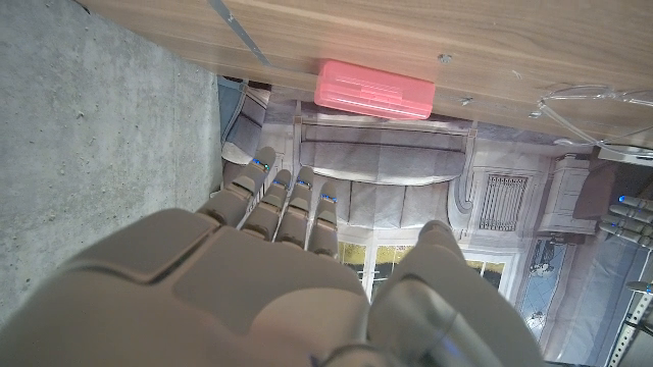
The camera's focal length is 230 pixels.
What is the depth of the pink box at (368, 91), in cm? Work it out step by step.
Actual size ≈ 20.4 cm
Edges: (317, 81), (432, 104)
Apparent size = √((432 − 317)² + (104 − 81)²) = 117 px
Distance = focal length × actual size ÷ apparent size = 230 × 20.4 ÷ 117 = 40.1 cm
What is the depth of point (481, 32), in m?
0.208
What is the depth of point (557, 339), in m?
0.965
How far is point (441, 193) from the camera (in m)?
0.831
